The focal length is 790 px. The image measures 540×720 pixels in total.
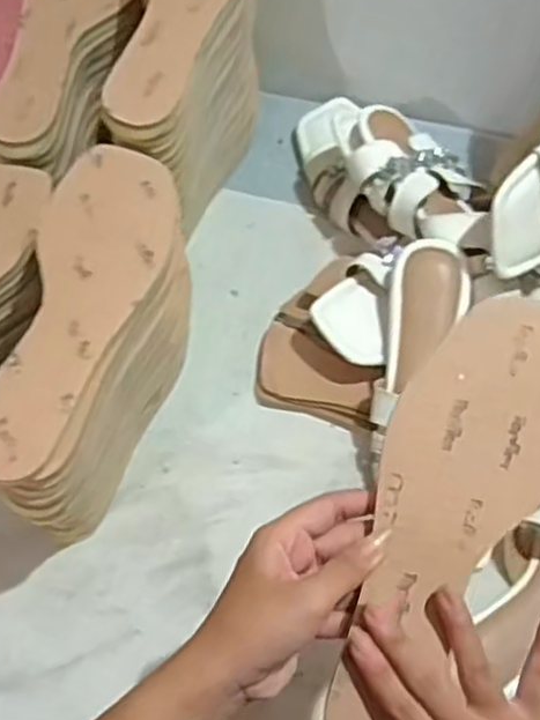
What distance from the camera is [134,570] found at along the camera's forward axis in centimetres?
56.4

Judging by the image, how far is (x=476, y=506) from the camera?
38.2 cm

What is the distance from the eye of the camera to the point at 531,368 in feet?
1.293

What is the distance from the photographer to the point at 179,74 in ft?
1.889

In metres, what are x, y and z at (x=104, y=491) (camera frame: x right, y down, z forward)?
(-0.121, 0.096, 0.563)

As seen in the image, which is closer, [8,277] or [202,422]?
[8,277]

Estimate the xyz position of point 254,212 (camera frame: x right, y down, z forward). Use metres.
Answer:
(-0.015, -0.132, 0.751)

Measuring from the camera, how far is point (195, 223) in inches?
28.17

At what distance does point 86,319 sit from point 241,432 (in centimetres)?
20.1

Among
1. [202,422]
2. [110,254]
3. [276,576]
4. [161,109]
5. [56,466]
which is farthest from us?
[202,422]

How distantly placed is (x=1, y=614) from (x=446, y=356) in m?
0.363

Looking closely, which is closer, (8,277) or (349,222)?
(8,277)

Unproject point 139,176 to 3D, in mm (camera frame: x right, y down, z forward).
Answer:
(-85, -117, 532)

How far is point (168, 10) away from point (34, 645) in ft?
1.516

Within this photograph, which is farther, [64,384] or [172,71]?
[172,71]

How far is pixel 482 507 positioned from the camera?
38.2cm

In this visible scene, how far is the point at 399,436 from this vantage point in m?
0.391

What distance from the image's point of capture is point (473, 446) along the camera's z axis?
388 mm

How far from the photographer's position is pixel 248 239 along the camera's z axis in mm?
736

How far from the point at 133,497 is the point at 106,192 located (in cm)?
22.6

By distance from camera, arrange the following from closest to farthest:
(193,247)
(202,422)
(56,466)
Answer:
(56,466), (202,422), (193,247)

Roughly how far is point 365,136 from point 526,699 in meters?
0.458

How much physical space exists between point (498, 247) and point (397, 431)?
0.839 ft
